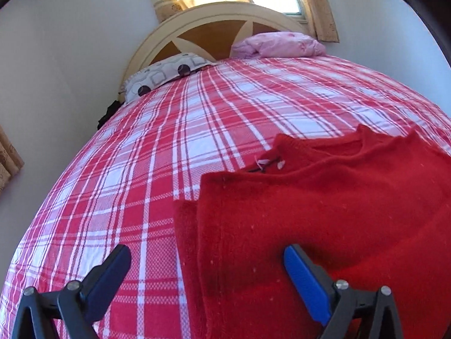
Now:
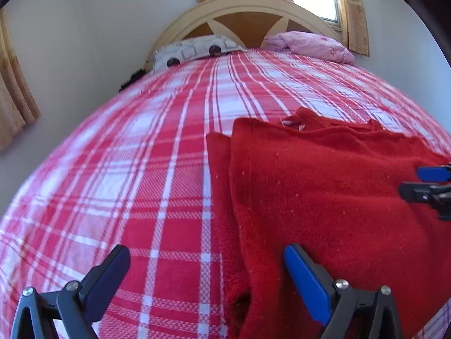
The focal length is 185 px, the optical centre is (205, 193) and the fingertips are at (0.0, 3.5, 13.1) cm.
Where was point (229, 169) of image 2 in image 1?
[196, 254]
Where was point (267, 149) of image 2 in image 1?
[240, 218]
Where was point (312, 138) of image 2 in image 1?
[295, 182]
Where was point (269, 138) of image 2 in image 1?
[243, 196]
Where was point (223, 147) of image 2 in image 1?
[188, 222]
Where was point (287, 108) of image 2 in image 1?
[263, 136]
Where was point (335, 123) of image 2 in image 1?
[319, 144]
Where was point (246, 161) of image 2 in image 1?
[215, 245]
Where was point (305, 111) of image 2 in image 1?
[283, 140]
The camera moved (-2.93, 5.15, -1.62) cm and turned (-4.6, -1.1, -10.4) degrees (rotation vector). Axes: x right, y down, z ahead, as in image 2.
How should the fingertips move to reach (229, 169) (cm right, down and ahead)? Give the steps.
In image 1: (196, 254)
Lens distortion: small
With the camera's turn undone = (196, 254) rotated by (4.6, 1.1, 10.4) degrees = (190, 236)
Shift in y = 236 - 169 = 67 px
Pixels from centre = 236 - 193 = 43 px
Depth = (focal length × move down - pixels from centre × move ahead) / shift = (185 × 5.15 - 43 × (-1.62)) / 67 = (952.75 - (-69.66)) / 67 = 1022.41 / 67 = 15.3 cm
Right of the camera = (x - centre x) × depth / focal length = (229 - 205) × 15.3 / 185 = 2.0 cm
Down from the camera = (y - centre y) × depth / focal length = (169 - 193) × 15.3 / 185 = -2.0 cm
Offset = (right, down, depth) - fingertips = (2.0, -2.0, 15.3) - (0.0, 3.5, 13.1) = (2.0, -5.5, 2.2) cm
Is that point where the fingertips would close? no
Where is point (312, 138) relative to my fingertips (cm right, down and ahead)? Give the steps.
In image 1: (295, 182)
Lens distortion: too large to triangulate
Depth by eye ≈ 16.9 cm
Right of the camera ≈ 11.5 cm
Down from the camera ≈ -5.9 cm
Offset = (right, down, depth) - fingertips = (11.5, -5.9, 16.9) - (0.0, 3.5, 13.1) = (11.5, -9.4, 3.8) cm
Is that point where the fingertips would close? no
